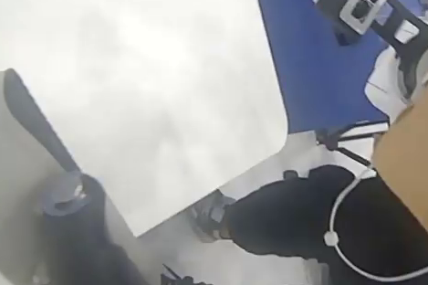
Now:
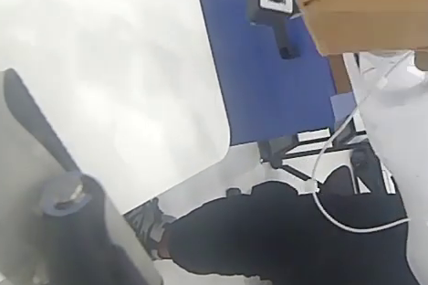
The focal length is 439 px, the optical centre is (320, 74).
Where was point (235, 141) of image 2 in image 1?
[293, 129]
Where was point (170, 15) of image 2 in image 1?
[225, 5]
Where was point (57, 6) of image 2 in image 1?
[114, 2]
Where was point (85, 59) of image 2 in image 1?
[143, 55]
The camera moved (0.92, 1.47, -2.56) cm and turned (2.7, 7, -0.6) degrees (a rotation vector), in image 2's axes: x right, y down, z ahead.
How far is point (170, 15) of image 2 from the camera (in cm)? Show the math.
Match in image 1: (225, 5)
Lens distortion: small
Without the rotation = (225, 5) rotated by (-2.7, -7, 0.6) degrees = (168, 23)
Disparity in y = 23 - 15 = 8 px, too small to triangulate
Estimated depth ~ 63.0 cm
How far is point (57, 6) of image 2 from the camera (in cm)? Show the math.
Match in image 1: (114, 2)
Lens distortion: too large to triangulate
Estimated depth ~ 45.2 cm
